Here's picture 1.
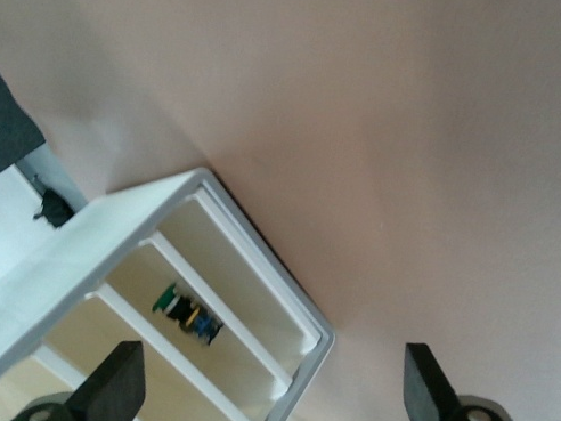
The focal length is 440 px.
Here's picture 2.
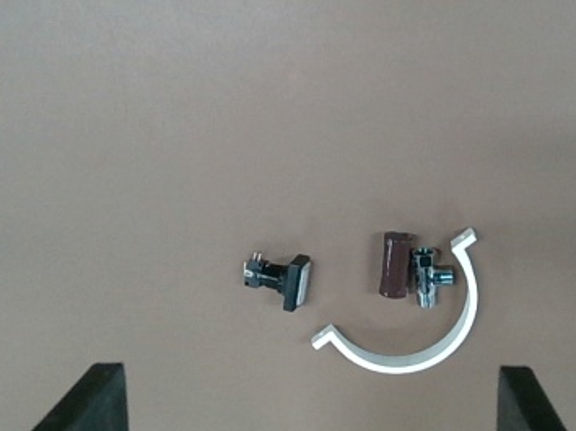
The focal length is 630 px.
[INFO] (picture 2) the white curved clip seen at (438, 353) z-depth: 64.0 cm
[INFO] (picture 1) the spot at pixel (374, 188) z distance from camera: 33.8 cm
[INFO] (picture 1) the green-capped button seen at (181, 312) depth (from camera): 51.6 cm
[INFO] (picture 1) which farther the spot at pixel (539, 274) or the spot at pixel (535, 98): the spot at pixel (539, 274)
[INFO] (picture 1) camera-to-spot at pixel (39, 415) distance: 11.0 cm
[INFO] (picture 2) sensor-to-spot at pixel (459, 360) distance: 65.7 cm
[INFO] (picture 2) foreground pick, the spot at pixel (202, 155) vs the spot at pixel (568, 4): the spot at pixel (568, 4)
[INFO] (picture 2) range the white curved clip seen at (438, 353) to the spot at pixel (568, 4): 36.6 cm
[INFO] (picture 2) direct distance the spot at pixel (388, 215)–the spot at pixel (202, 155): 19.6 cm
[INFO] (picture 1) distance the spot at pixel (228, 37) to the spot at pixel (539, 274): 27.6 cm
